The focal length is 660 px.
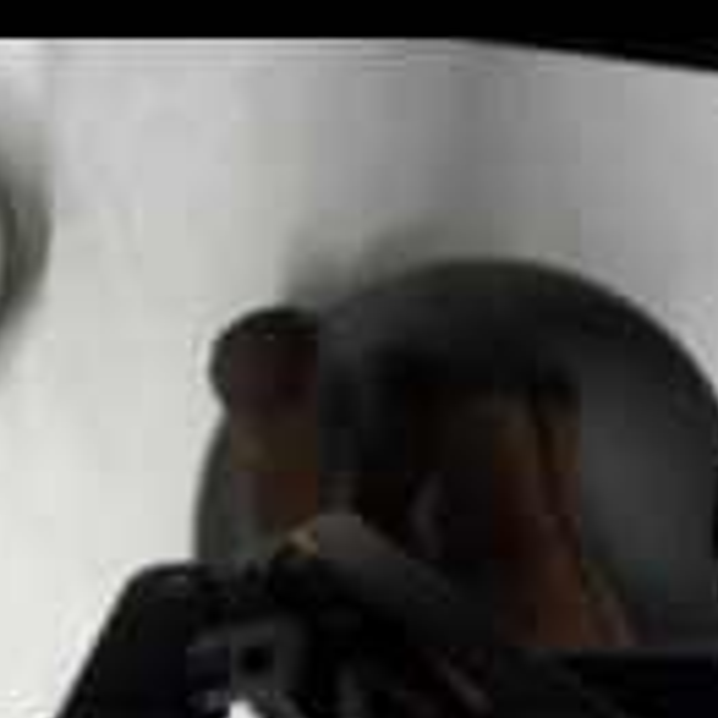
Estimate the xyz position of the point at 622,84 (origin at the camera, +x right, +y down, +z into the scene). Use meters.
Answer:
(0.102, -0.106, 0.256)

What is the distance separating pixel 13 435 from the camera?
26.3 centimetres

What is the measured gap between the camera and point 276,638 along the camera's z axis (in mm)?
100

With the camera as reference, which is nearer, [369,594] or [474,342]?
[369,594]

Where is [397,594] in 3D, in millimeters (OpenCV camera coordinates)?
(5, 33, 90)

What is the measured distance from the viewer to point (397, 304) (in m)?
0.21

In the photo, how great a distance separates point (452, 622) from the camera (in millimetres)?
84

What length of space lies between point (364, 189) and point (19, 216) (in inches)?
5.10

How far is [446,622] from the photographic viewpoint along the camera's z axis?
84 millimetres

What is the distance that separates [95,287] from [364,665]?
0.21 meters

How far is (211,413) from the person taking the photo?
0.859 ft

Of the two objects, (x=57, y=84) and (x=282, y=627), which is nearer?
(x=282, y=627)

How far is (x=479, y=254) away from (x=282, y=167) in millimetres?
83

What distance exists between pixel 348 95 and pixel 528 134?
71 mm

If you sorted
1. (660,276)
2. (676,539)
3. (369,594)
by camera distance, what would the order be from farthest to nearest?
(660,276) → (676,539) → (369,594)

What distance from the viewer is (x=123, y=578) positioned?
10.39 inches

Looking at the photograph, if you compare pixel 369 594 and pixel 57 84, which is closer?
pixel 369 594

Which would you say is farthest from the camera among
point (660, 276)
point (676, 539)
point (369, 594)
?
point (660, 276)

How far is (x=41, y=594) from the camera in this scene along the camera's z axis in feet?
0.87

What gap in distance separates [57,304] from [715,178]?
0.26 m

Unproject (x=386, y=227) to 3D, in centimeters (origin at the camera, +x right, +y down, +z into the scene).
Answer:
(1.1, -5.1, 25.9)

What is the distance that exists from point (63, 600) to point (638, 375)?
23.2cm

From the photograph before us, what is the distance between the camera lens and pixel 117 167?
0.26m
